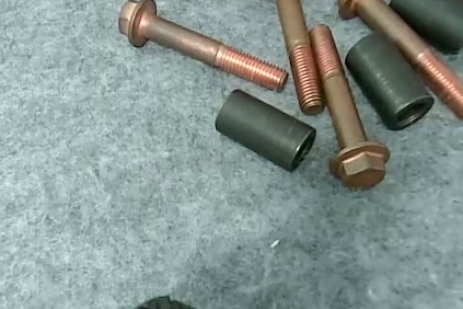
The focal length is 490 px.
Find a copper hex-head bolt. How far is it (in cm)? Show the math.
Pixel: (140, 23)
Endpoints: (120, 10), (264, 87)
Apparent span = √((264 − 120)² + (87 − 10)²) = 163 px
Real span ≈ 6.9 cm
Distance = focal length × real span / apparent span = 490 × 6.9 / 163 = 20.7 cm
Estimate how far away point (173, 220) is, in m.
0.185
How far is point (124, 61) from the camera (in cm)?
21.7
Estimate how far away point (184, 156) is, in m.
0.195
